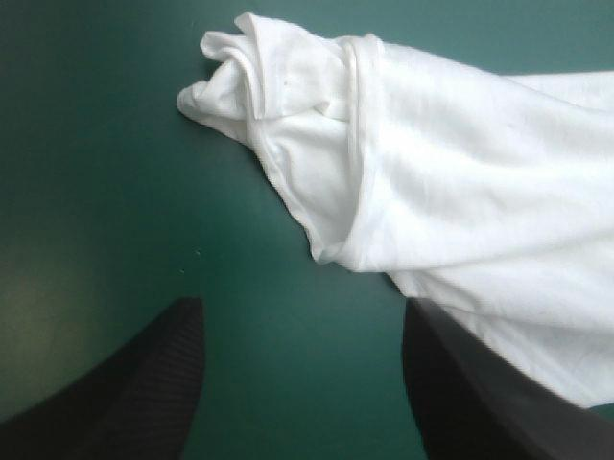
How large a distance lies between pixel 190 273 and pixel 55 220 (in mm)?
77

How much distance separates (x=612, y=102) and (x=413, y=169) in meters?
0.139

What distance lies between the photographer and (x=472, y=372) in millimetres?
82

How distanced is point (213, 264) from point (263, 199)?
4.7 cm

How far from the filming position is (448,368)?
89 mm

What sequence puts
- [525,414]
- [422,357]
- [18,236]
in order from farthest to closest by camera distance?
1. [18,236]
2. [422,357]
3. [525,414]

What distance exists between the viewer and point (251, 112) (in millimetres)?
259

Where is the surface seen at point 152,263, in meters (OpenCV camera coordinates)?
(-0.084, 0.032, 0.266)

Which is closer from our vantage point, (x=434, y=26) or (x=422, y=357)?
(x=422, y=357)

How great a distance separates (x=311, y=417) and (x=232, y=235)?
0.117 meters

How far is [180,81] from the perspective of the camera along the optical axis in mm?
266

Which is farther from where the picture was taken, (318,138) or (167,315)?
(318,138)

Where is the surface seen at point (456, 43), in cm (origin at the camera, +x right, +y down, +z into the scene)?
(9.2, -9.8, 28.8)

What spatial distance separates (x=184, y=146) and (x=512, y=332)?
0.228 metres

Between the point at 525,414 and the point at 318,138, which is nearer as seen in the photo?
the point at 525,414

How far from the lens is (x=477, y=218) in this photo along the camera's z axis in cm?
29.1

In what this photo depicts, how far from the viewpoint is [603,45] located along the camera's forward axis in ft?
0.992

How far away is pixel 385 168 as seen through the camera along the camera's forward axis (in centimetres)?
28.1

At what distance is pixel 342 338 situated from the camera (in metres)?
0.282

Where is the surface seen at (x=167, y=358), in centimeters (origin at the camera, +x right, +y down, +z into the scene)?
(-2.6, 2.9, 9.1)

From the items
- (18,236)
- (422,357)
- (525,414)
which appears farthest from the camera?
(18,236)

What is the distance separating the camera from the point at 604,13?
30.2 centimetres

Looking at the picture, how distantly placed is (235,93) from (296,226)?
3.27 inches
